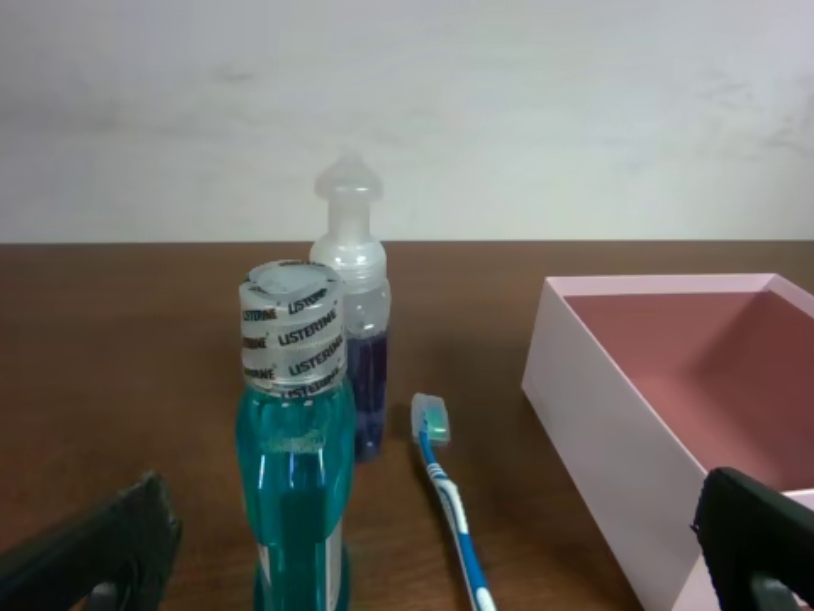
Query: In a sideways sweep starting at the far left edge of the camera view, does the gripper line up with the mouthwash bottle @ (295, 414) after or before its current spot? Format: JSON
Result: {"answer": "before"}
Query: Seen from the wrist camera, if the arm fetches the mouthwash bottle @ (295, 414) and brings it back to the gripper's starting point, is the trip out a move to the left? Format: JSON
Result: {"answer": "yes"}
